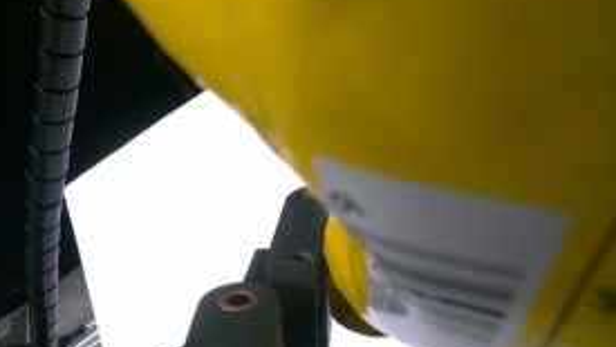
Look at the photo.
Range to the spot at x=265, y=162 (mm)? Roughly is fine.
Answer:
343 millimetres
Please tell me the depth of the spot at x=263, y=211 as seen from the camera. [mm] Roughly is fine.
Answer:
309 millimetres
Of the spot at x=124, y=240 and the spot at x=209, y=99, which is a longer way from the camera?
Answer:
the spot at x=209, y=99
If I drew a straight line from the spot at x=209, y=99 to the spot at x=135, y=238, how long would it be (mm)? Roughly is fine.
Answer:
145 millimetres
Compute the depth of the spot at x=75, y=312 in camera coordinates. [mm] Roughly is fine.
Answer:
1364 millimetres
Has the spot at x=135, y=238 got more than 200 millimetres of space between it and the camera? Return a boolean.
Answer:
true
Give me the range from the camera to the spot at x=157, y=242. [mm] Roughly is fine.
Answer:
334 millimetres
